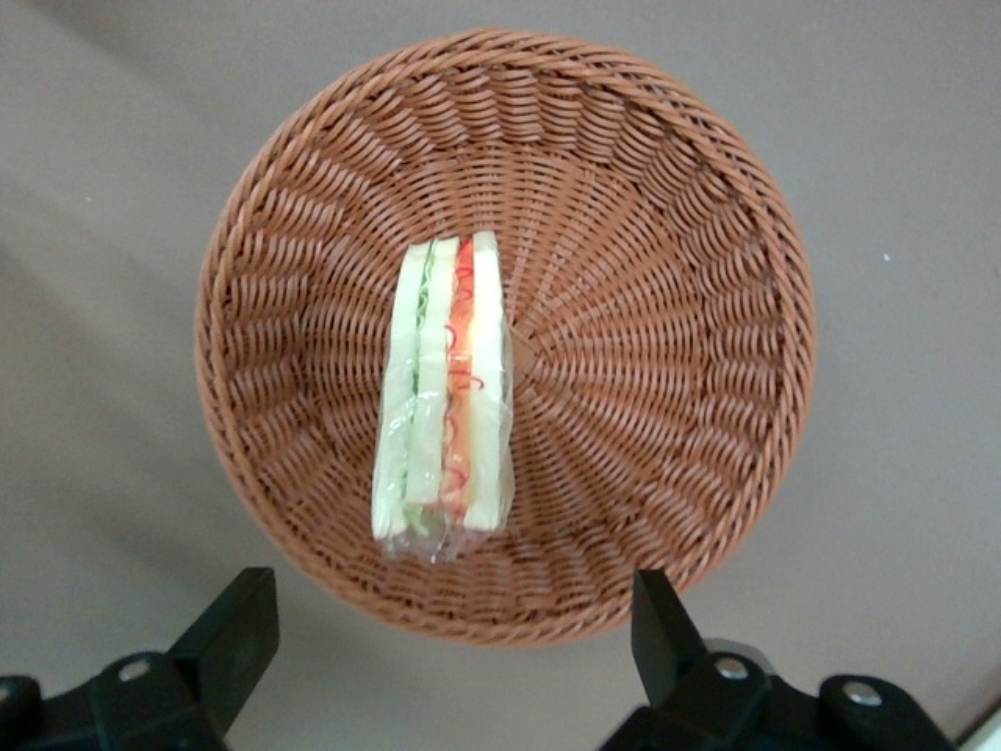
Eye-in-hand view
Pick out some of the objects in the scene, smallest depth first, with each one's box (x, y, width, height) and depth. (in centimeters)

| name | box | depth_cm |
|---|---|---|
| wrapped sandwich | [372, 232, 143, 330] | 22.8 |
| brown wicker basket | [197, 30, 618, 615] | 31.6 |

